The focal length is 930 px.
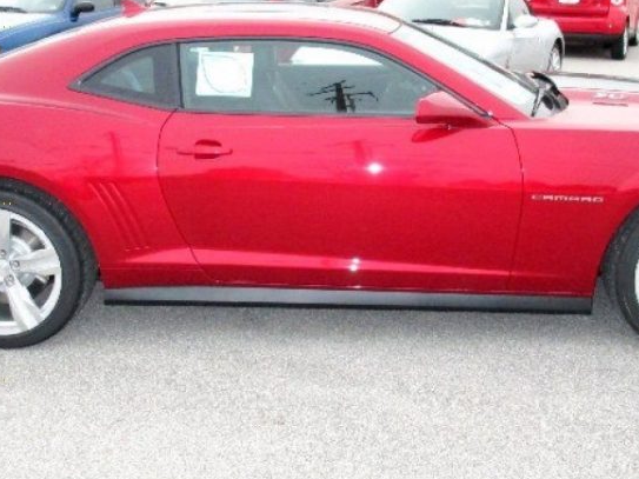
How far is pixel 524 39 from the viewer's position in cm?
992

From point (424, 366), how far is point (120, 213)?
1.53m

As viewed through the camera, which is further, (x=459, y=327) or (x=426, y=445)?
(x=459, y=327)

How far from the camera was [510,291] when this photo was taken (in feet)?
13.9

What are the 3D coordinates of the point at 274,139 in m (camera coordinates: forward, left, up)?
(4.13, 0.20, 0.45)

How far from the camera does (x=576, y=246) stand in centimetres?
412

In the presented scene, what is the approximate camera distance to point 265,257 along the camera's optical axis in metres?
4.24

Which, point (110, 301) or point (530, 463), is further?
point (110, 301)

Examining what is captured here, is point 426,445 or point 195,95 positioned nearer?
point 426,445

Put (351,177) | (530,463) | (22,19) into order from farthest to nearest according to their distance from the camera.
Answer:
(22,19) > (351,177) > (530,463)

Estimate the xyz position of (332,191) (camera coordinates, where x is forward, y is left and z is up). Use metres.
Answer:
(4.10, -0.06, 0.21)

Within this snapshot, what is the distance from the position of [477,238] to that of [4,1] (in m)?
9.29

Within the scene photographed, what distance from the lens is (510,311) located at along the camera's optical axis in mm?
4222

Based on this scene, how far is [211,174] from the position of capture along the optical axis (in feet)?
13.6

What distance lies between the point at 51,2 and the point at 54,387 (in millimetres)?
8461

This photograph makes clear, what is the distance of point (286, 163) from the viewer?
410 centimetres

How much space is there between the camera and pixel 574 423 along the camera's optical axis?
367cm

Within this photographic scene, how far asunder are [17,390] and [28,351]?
41cm

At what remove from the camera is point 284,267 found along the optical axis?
4.23m

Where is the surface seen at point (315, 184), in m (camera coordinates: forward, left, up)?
(4.10, 0.02, 0.24)

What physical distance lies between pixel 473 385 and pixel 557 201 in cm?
88

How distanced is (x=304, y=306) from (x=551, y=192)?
1.24 meters

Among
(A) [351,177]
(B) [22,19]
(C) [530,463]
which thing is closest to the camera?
(C) [530,463]
